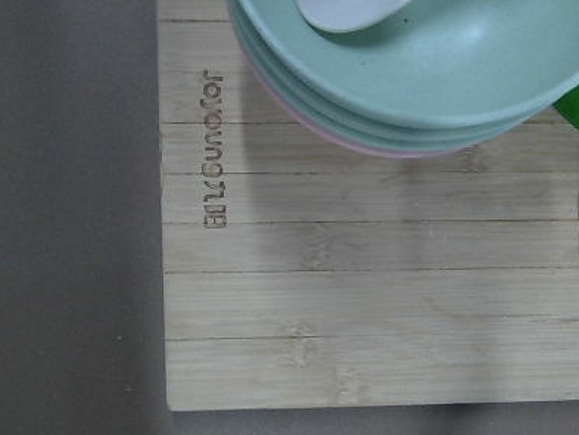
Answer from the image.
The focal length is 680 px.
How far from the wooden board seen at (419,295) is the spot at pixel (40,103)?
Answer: About 19.7 cm
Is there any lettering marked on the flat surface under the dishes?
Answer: Yes, a brand name is marked near its left edge.
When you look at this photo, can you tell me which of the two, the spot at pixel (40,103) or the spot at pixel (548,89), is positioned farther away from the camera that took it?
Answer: The spot at pixel (40,103)
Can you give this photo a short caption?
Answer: Stacked bowls on a bamboo cutting board
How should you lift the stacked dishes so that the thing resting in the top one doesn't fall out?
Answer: Keep them level and move slowly
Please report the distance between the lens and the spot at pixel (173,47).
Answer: About 30.9 cm
